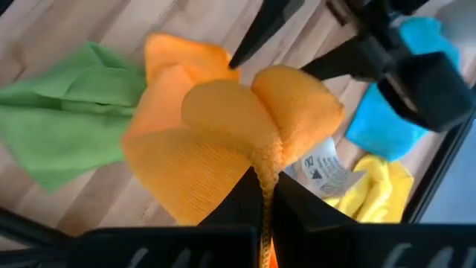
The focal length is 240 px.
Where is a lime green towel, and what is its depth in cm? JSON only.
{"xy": [67, 109], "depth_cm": 30.3}
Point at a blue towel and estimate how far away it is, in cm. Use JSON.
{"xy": [385, 135], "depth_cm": 44.9}
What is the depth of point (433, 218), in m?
0.51
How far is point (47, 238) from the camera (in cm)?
30.0
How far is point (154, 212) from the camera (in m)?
0.34
